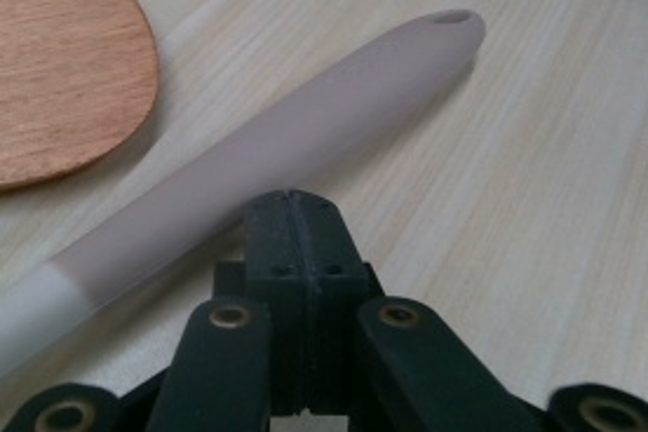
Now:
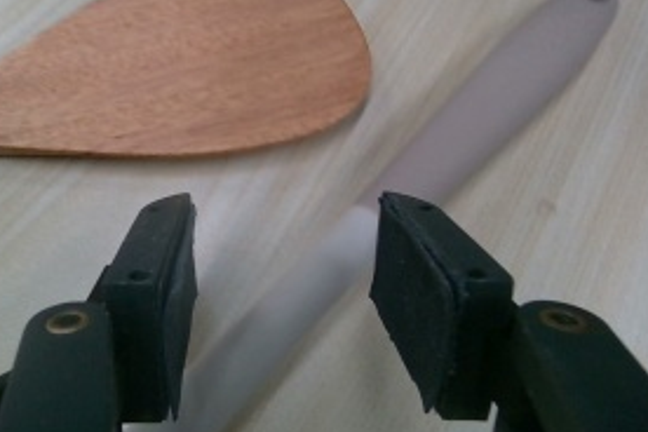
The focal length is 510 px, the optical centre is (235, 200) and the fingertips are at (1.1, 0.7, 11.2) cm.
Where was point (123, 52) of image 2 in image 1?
out of view
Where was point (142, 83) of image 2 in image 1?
out of view
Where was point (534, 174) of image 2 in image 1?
[356, 235]
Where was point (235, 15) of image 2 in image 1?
[7, 27]
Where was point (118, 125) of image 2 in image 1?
out of view
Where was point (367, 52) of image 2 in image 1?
[158, 78]
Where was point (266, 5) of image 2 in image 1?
[48, 18]
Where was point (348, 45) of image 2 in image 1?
[134, 69]
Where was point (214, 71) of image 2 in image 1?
out of view
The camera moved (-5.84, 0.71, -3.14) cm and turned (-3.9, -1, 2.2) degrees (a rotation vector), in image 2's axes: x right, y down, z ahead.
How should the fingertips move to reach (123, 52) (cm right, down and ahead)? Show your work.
Same point in image 1: out of view, so can't triangulate
Depth: about 15.1 cm
Right of the camera = (x - centre x) * depth / focal length = (123 - 235) * 15.1 / 510 = -3.3 cm
Down from the camera = (y - centre y) * depth / focal length = (52 - 200) * 15.1 / 510 = -4.4 cm
From the fingertips = (right, down, depth) - fingertips = (-3.3, -4.4, 15.1) - (1.1, 0.7, 11.2) = (-4.4, -5.1, 3.9) cm
Would the fingertips close on that exact spot? no
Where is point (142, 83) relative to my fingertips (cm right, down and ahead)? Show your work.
Same point in image 1: out of view, so can't triangulate
Depth: about 14.6 cm
Right of the camera = (x - centre x) * depth / focal length = (142 - 235) * 14.6 / 510 = -2.7 cm
Down from the camera = (y - centre y) * depth / focal length = (83 - 200) * 14.6 / 510 = -3.3 cm
From the fingertips = (right, down, depth) - fingertips = (-2.7, -3.3, 14.6) - (1.1, 0.7, 11.2) = (-3.8, -4.0, 3.4) cm
Would the fingertips close on that exact spot? no
